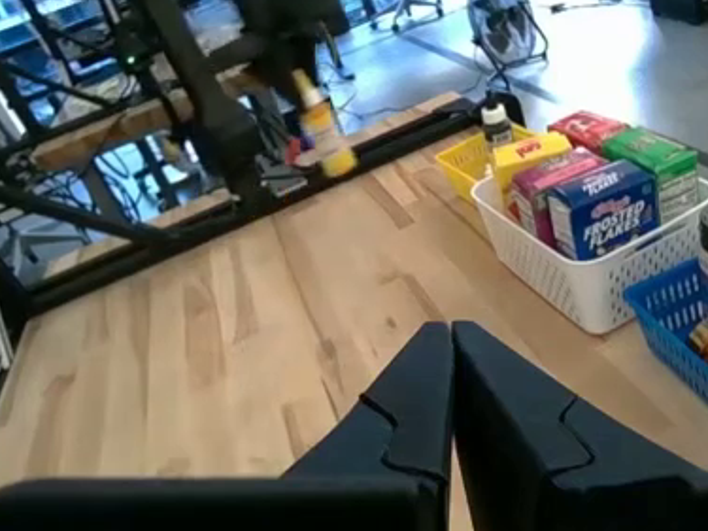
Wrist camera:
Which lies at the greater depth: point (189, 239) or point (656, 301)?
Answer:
point (189, 239)
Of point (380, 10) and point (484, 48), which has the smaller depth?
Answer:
point (484, 48)
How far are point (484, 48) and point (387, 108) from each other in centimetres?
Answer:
around 66.2 centimetres
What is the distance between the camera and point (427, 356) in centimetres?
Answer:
around 8.8 centimetres
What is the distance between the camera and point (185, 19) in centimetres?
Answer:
around 79.9 centimetres
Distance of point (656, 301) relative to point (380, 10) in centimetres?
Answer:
around 467.2 centimetres
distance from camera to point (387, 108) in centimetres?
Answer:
around 334.7 centimetres
